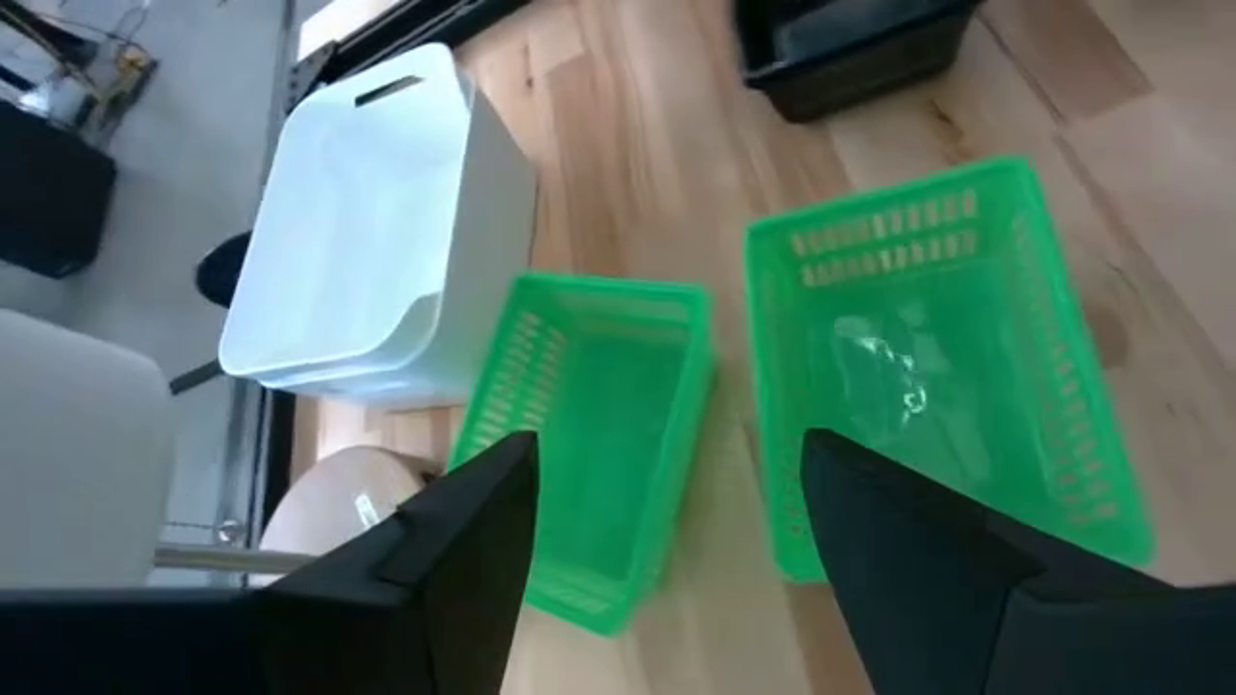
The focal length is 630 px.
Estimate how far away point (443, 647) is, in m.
0.063
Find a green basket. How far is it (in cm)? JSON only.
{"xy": [924, 350], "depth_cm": 28.7}
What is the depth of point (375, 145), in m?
0.464
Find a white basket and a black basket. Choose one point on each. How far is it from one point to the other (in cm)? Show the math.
White basket: at (393, 230), depth ≈ 48.1 cm
Black basket: at (835, 51), depth ≈ 30.7 cm
Difference in the image plane ≈ 28.7 cm
Depth difference = 48.1 − 30.7 = 17.4 cm
Distance = √(difference in the image plane² + depth difference²) = √(28.7² + 17.4²) = 33.6 cm
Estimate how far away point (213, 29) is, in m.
3.293
